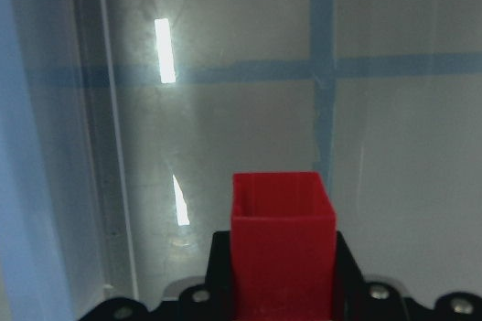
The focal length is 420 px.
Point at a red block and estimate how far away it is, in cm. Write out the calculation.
Pixel: (274, 240)
Endpoints: (230, 246), (335, 246)
Span in the image = 335 - 230 = 105 px
Actual span ≈ 2.8 cm
Distance = focal length * actual span / span in the image = 420 * 2.8 / 105 = 11.2 cm
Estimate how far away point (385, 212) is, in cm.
21.2
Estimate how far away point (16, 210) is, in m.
0.148
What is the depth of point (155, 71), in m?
0.190
